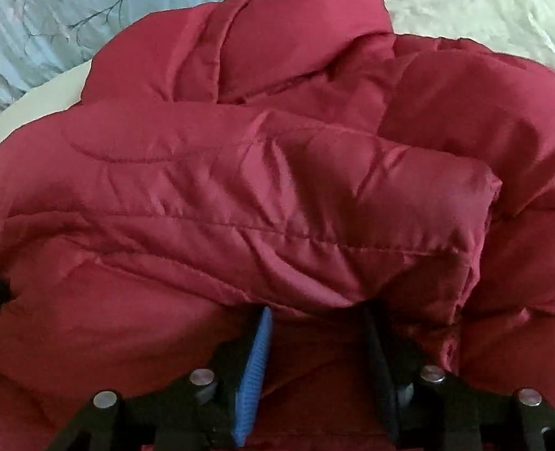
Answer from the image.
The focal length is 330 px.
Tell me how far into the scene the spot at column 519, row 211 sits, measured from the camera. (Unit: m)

0.080 metres

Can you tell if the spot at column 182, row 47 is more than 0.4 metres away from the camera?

no

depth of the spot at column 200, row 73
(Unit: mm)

193 millimetres

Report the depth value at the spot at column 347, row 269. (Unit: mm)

100 millimetres

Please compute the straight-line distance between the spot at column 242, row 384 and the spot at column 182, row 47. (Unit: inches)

8.7 inches

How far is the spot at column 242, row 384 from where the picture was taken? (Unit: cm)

7.6 centimetres

